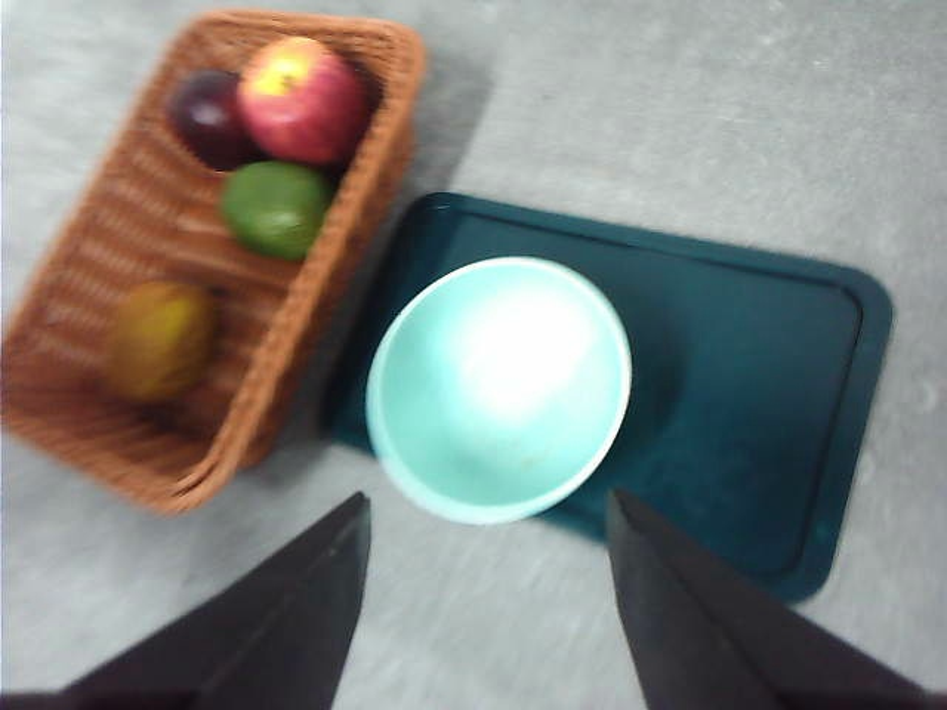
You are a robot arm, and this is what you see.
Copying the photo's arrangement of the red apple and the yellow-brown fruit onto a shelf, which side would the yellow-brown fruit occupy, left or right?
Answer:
left
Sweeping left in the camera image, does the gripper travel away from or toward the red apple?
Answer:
toward
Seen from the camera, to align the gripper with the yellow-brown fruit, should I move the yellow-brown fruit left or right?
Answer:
right
